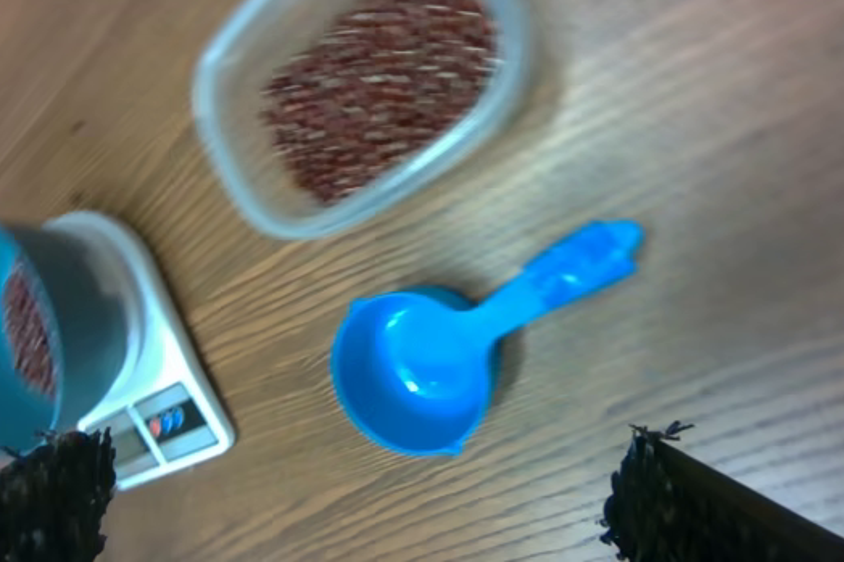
**Question:** Do you need to move left to be aligned with the blue scoop at pixel (416, 337)?
**Answer:** no

**Question:** How far must the jaws travel forward to reach the level of the blue scoop at pixel (416, 337)? Reply in plain English.
**Answer:** The fingertips would come level with the blue scoop at pixel (416, 337) after a forward move of 186 millimeters.

